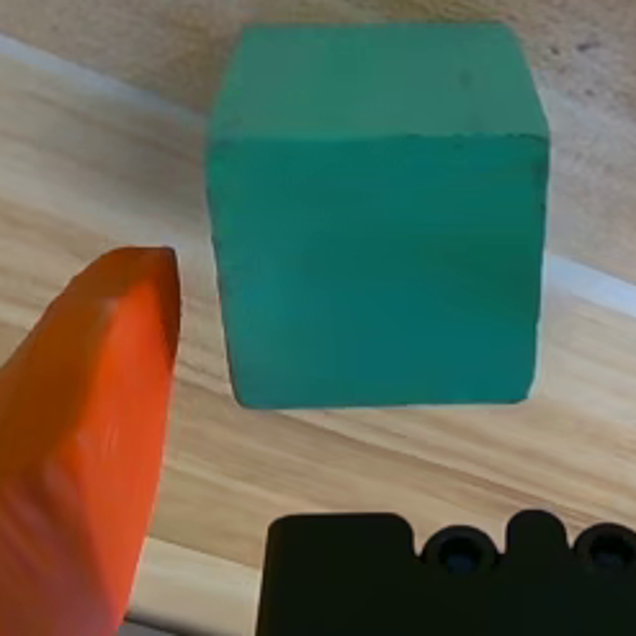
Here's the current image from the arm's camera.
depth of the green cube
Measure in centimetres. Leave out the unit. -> 12.1
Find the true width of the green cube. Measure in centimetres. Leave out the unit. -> 4.0
